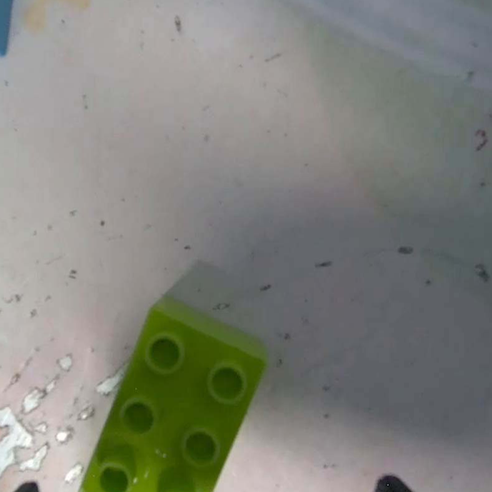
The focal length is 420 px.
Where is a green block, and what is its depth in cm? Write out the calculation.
Location: (195, 369)
Edge pixels: (106, 421), (221, 468)
Span in the image = √((221 − 106)² + (468 − 421)²) = 124 px
Actual span ≈ 3.0 cm
Distance = focal length × actual span / span in the image = 420 × 3.0 / 124 = 10.2 cm
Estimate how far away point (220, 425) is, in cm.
10.3
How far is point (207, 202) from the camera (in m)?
0.122
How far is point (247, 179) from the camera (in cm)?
12.1
